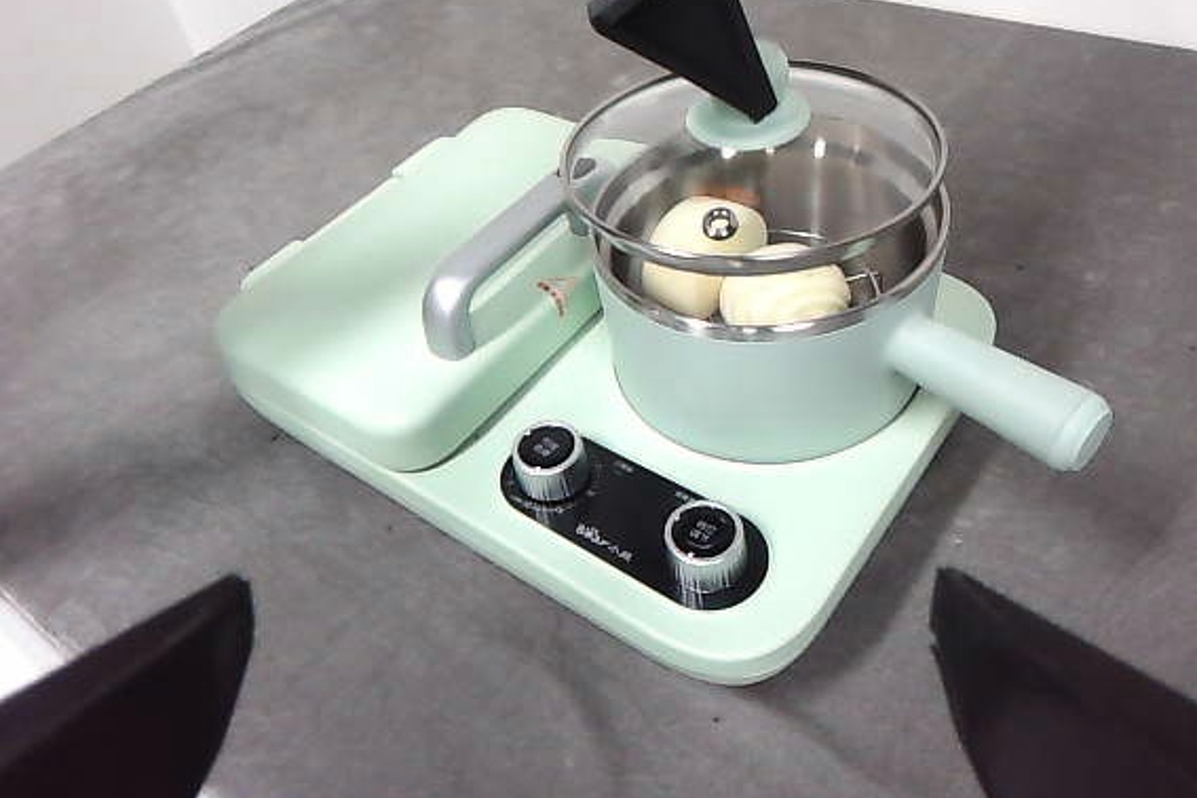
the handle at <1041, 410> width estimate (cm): 2.7
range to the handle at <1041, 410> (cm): 35.2
